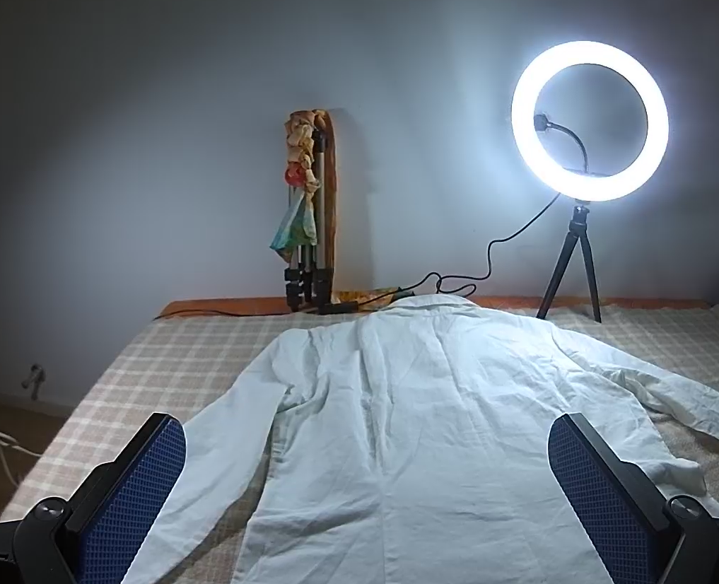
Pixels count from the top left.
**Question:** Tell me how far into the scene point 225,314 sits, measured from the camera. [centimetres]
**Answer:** 71.7 cm

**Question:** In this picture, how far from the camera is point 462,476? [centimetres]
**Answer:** 37.1 cm

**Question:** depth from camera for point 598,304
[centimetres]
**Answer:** 65.7 cm

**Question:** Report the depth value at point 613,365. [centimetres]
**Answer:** 50.3 cm

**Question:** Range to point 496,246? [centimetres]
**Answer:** 72.7 cm

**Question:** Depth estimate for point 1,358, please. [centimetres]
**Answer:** 85.1 cm

